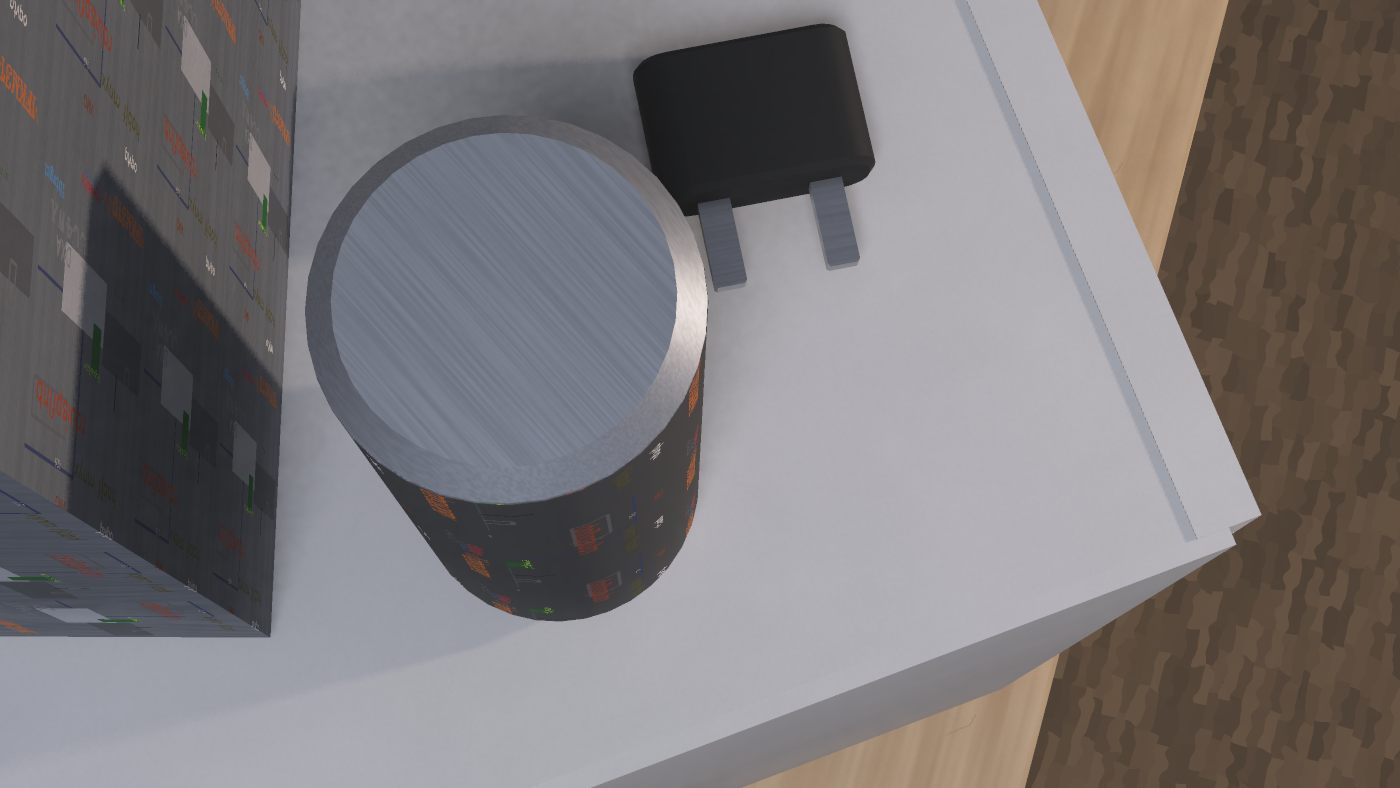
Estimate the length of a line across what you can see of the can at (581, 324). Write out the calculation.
True span ≈ 5.1 cm
Endpoints: (377, 472), (695, 243)
Span in the image = √((695 - 377)² + (472 - 243)²) = 392 px
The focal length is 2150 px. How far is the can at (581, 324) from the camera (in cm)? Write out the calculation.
Distance = focal length · true span / span in the image = 2150 · 5.1 / 392 = 28.0 cm
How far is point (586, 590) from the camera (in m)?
0.365
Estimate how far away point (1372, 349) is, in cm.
161.6
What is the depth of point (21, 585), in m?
0.333
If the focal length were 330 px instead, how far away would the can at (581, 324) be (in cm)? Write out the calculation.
Distance = focal length · true span / span in the image = 330 · 5.1 / 392 = 4.3 cm
